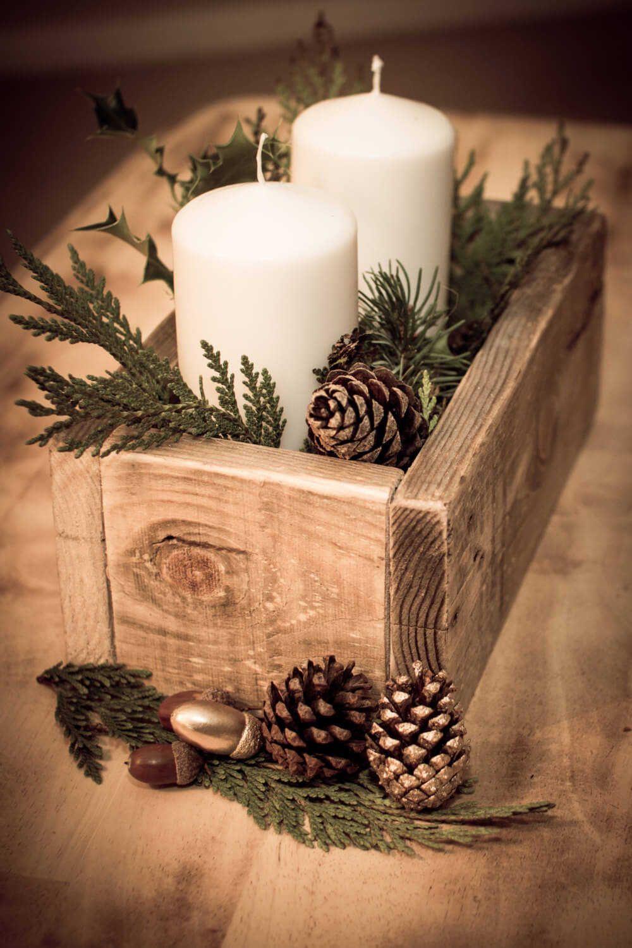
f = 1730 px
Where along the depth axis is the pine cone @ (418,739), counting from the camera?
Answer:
approximately 24.7 inches
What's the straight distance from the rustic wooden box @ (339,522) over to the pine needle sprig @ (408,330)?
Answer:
approximately 4.6 inches
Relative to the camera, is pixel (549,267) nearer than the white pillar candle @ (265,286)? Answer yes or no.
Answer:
no
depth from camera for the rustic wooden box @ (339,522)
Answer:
approximately 24.8 inches
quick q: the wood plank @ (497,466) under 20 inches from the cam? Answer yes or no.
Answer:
no
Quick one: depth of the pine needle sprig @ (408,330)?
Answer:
approximately 28.0 inches
